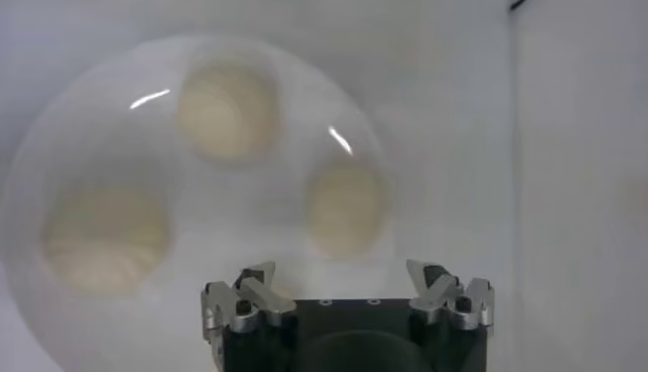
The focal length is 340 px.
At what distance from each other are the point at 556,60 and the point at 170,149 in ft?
1.28

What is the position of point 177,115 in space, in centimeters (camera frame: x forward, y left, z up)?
(28.7, 12.9, 6.4)

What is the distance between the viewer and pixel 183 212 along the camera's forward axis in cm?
28.8

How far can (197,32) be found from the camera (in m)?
0.30

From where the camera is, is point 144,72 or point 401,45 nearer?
point 144,72

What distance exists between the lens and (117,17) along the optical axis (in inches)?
10.89

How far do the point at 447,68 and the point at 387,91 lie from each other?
88 millimetres

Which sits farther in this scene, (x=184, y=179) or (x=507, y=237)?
(x=507, y=237)

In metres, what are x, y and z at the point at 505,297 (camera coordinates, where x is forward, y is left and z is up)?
(0.387, -0.206, -0.125)

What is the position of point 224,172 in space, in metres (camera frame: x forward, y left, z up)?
(0.301, 0.093, 0.016)

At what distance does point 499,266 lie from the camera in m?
0.39

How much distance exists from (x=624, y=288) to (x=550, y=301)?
75mm

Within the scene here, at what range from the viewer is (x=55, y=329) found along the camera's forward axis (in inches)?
9.89

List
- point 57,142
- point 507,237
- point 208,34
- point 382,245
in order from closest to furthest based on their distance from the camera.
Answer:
point 57,142 → point 208,34 → point 382,245 → point 507,237

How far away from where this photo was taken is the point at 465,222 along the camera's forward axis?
0.39 metres

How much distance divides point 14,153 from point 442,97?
0.40 metres

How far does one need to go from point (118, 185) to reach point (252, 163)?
110 millimetres

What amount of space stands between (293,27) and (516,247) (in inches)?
13.87

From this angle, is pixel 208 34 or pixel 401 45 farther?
pixel 401 45

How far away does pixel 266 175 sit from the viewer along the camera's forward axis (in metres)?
0.32

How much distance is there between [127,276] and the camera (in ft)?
0.88

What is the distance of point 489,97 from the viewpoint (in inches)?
15.96

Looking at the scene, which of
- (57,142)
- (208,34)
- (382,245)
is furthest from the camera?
(382,245)
